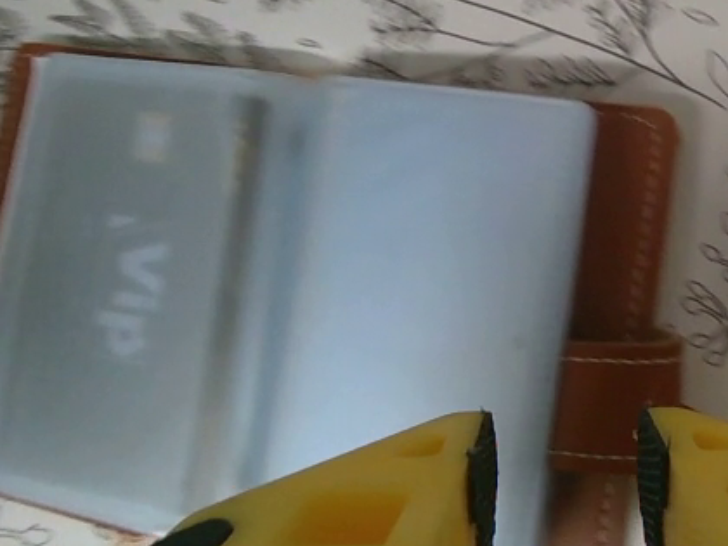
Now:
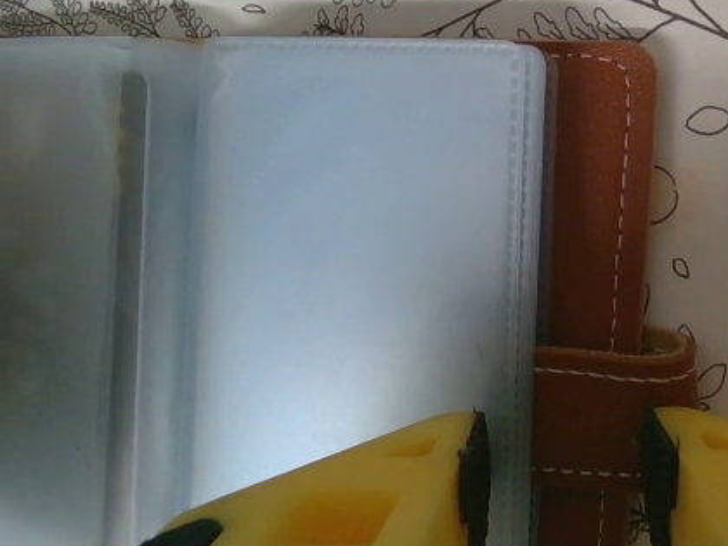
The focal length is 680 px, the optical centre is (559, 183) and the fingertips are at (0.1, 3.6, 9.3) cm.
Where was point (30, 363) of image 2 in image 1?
[134, 331]
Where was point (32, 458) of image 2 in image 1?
[127, 417]
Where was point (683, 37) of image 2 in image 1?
[648, 82]
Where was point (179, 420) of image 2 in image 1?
[261, 393]
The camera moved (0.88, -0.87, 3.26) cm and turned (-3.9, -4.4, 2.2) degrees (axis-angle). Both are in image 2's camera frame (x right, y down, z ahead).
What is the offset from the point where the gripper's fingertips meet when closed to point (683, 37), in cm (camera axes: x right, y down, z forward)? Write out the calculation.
Match in image 1: (648, 82)
Lens distortion: small
Without the rotation = (648, 82) rotated by (3.9, 4.4, -2.2) degrees = (698, 28)
Parallax in x = 698 - 683 = 15 px
Pixels from centre = 698 - 559 = 139 px
Depth = (focal length × move right - pixels from centre × move ahead) / parallax = (680 × 0.88 - 139 × 3.26) / 15 = (598.4 - 453.14) / 15 = 145.26 / 15 = 9.7 cm
Right of the camera = (x - centre x) × depth / focal length = (683 - 559) × 9.7 / 680 = 1.8 cm
Down from the camera = (y - centre y) × depth / focal length = (37 - 183) × 9.7 / 680 = -2.1 cm
From the fingertips = (right, down, depth) - fingertips = (1.8, -2.1, 9.7) - (0.1, 3.6, 9.3) = (1.7, -5.7, 0.4) cm
If I closed now, would that point be between the fingertips? no
